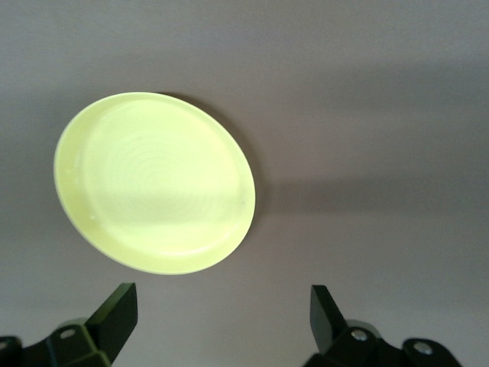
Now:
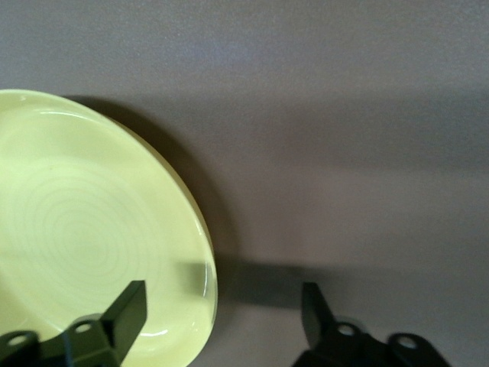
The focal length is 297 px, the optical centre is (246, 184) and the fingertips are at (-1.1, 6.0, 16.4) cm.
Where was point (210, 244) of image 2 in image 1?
[251, 174]
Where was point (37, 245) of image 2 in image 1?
[126, 191]
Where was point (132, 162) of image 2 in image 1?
[197, 128]
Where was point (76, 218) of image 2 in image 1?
[155, 169]
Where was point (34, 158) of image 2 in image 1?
[126, 134]
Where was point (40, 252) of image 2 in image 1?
[128, 195]
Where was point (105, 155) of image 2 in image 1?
[177, 126]
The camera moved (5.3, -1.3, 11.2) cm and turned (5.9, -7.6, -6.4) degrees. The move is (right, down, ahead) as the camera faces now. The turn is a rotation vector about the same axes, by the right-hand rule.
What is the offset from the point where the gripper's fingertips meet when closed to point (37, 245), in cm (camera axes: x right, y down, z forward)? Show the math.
Same point in image 1: (126, 191)
Lens distortion: small
With the camera's turn undone = (126, 191) rotated by (-5.9, 7.6, 6.4) degrees = (167, 210)
Shift in x = 167 - 37 = 130 px
Pixels from centre = 167 - 246 = -79 px
Depth = (focal length · move right - pixels from centre · move ahead) / shift = (297 · 5.3 - (-79) · 11.2) / 130 = (1574.1 - (-884.8)) / 130 = 2458.9 / 130 = 18.9 cm
Right of the camera ≈ -13.5 cm
Down from the camera ≈ 3.9 cm
Offset = (right, down, depth) - fingertips = (-13.5, 3.9, 18.9) - (-1.1, 6.0, 16.4) = (-12.4, -2.1, 2.5) cm
Between the fingers? no
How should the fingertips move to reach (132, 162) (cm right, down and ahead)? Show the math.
Same point in image 1: (197, 128)
Lens distortion: small
With the camera's turn undone = (197, 128) rotated by (-5.9, 7.6, 6.4) degrees = (242, 157)
Shift in x = 242 - 132 = 110 px
Pixels from centre = 242 - 246 = -4 px
Depth = (focal length · move right - pixels from centre · move ahead) / shift = (297 · 5.3 - (-4) · 11.2) / 110 = (1574.1 - (-44.8)) / 110 = 1618.9 / 110 = 14.7 cm
Right of the camera = (x - centre x) · depth / focal length = (132 - 246) · 14.7 / 297 = -5.6 cm
Down from the camera = (y - centre y) · depth / focal length = (162 - 184) · 14.7 / 297 = -1.1 cm
Offset = (right, down, depth) - fingertips = (-5.6, -1.1, 14.7) - (-1.1, 6.0, 16.4) = (-4.5, -7.1, -1.7) cm
Between the fingers? no
